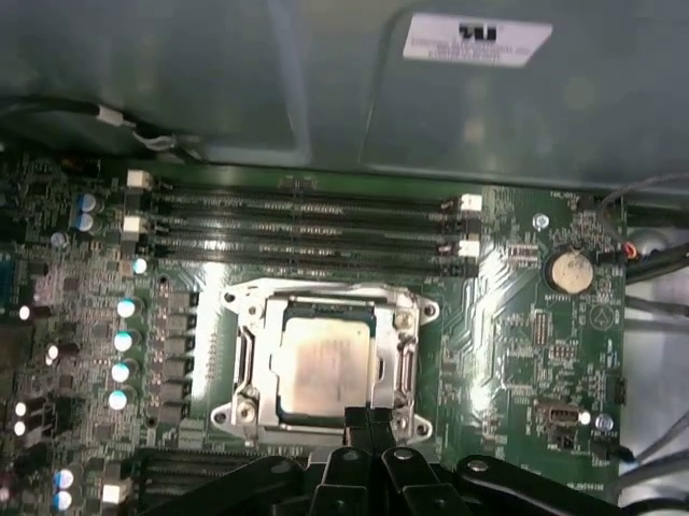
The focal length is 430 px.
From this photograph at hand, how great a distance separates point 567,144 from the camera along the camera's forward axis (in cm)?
15.3

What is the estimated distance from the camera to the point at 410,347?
0.195m

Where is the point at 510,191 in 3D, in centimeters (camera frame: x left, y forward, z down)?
(-8.2, 20.7, -3.4)

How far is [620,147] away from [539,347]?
0.319 feet

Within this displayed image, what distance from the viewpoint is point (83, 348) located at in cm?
19.6

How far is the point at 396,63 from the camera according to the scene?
4.25 inches

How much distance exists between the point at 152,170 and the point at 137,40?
0.100m

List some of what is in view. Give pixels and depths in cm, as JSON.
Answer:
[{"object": "cpu cover", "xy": [324, 300], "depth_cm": 19.7}, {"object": "circuit board", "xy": [517, 334], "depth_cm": 20.3}]

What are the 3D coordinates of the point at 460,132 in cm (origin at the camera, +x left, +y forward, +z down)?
(-4.2, 15.1, -4.6)

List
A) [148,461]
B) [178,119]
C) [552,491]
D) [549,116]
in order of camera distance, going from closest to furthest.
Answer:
[552,491], [549,116], [178,119], [148,461]

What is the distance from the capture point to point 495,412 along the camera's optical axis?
20.1cm

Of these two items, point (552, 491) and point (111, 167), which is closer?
point (552, 491)

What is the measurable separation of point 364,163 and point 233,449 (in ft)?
0.475

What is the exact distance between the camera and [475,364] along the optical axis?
0.662 feet

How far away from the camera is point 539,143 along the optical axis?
0.505 ft

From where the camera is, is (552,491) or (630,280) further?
(630,280)

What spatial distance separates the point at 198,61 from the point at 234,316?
0.115 metres

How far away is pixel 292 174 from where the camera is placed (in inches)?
8.00
